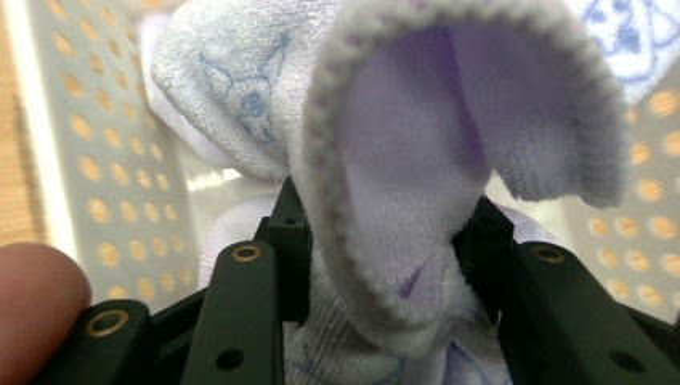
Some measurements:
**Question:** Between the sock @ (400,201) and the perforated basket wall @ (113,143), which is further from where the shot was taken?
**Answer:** The more distant is the perforated basket wall.

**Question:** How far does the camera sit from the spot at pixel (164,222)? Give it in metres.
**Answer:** Estimated at 0.157m.

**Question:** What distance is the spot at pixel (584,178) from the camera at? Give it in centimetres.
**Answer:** It's about 7.1cm away.

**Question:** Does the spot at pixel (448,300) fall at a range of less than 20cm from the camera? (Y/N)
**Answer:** Y

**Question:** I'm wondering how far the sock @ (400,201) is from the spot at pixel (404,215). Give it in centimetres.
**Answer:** Straight line: 0.4cm.

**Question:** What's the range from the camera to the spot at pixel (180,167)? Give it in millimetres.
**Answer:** About 184mm.

